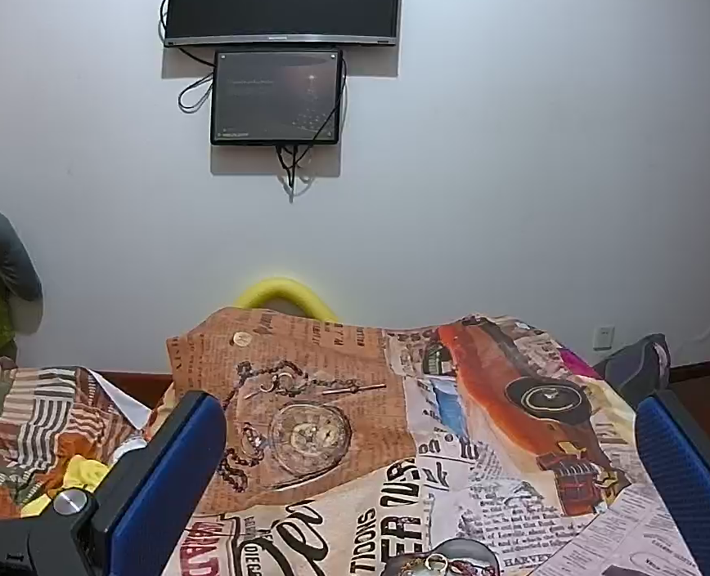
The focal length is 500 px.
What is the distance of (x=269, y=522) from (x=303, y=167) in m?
1.194

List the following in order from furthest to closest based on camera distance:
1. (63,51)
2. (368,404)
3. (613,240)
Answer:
(613,240)
(63,51)
(368,404)

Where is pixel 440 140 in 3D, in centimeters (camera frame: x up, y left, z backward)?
(47.6, -27.0, -156.1)

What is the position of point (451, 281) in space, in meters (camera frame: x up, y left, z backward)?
(0.022, -0.329, -1.692)

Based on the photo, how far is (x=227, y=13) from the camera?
1335mm

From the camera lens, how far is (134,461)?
3.58 inches

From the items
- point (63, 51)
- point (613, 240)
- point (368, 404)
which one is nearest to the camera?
point (368, 404)

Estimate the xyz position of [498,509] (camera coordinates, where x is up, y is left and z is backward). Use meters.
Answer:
(-0.243, -0.147, -0.492)

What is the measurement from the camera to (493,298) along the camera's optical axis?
1.721 metres

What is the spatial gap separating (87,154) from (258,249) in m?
0.683

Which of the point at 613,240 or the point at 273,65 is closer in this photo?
the point at 273,65

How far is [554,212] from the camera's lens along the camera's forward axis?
1654 millimetres

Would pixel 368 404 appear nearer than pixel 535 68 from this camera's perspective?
Yes

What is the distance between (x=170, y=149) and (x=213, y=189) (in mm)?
200

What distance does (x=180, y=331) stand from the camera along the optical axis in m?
1.657

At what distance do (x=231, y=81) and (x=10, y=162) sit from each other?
890 mm

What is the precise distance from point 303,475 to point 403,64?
4.209 ft

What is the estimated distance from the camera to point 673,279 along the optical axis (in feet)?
5.809

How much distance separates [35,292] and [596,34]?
2208 mm

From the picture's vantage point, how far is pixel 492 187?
1.614 m

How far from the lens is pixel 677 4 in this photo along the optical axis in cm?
145.6

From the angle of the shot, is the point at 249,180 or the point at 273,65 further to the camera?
the point at 249,180

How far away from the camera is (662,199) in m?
1.673
